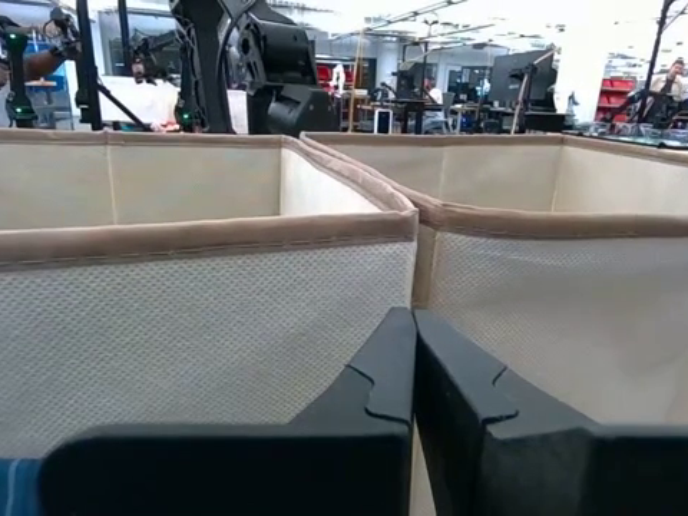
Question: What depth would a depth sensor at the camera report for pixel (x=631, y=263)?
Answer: 17.0 cm.

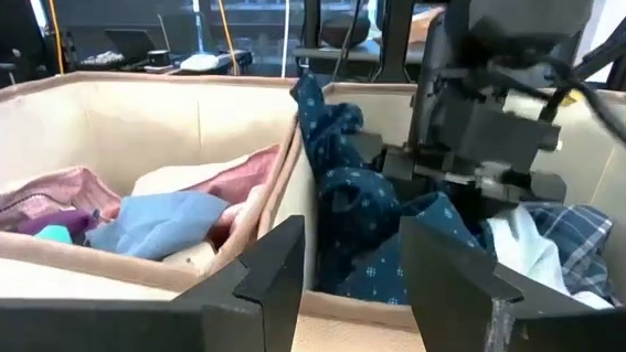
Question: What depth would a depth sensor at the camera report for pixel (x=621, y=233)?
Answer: 33.9 cm.

